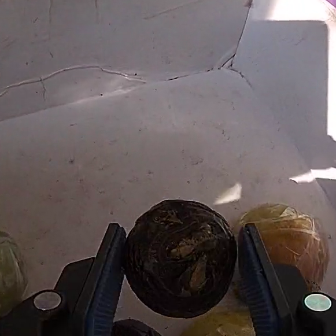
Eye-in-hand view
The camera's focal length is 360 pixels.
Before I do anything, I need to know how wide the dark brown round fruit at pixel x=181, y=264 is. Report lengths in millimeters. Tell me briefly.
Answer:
Approximately 35 mm.
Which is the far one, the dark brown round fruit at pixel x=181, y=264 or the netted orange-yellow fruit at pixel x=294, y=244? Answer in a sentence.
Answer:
I think the netted orange-yellow fruit.
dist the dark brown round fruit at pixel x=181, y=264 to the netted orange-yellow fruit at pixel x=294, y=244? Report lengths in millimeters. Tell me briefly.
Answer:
97 mm or so.
